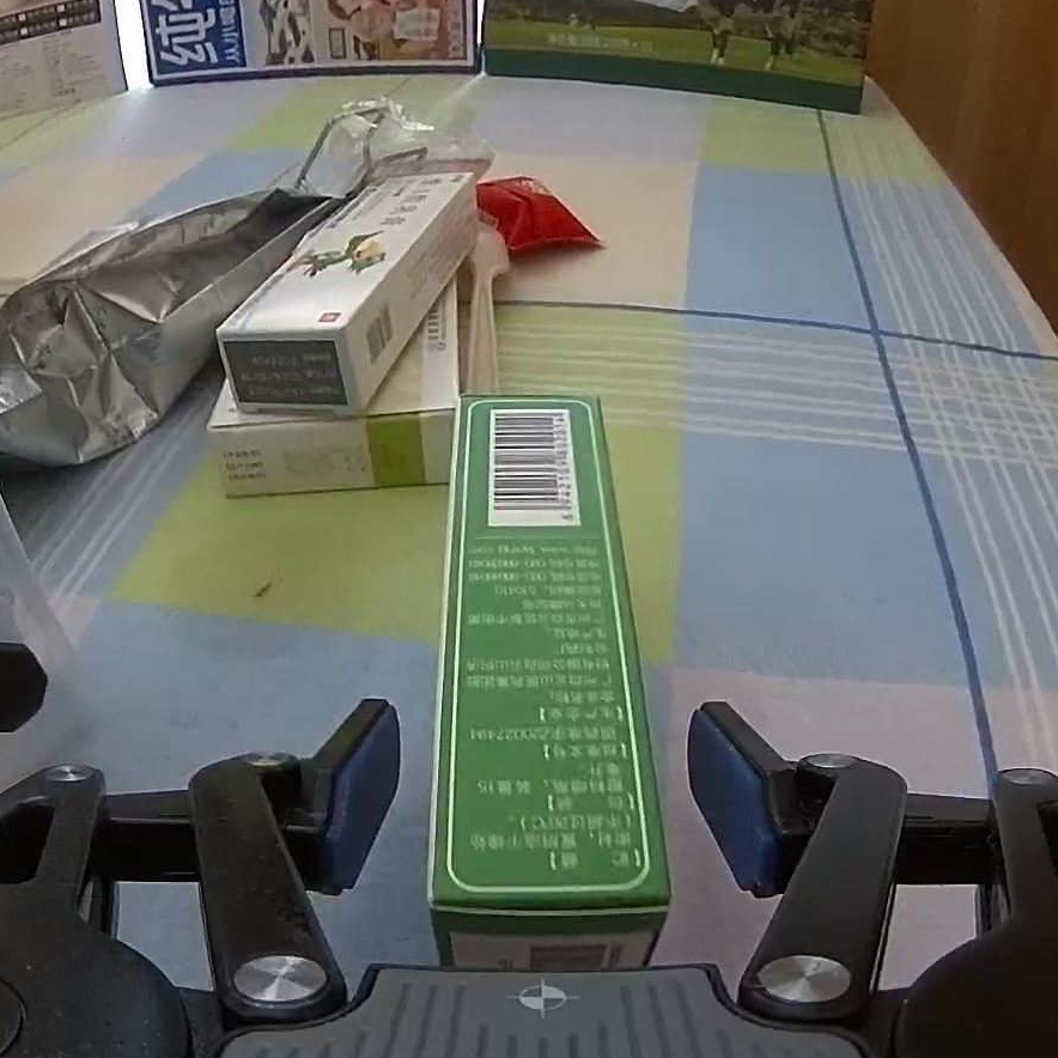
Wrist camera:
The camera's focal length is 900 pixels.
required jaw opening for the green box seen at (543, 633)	2.6 cm
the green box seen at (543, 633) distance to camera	11.9 cm
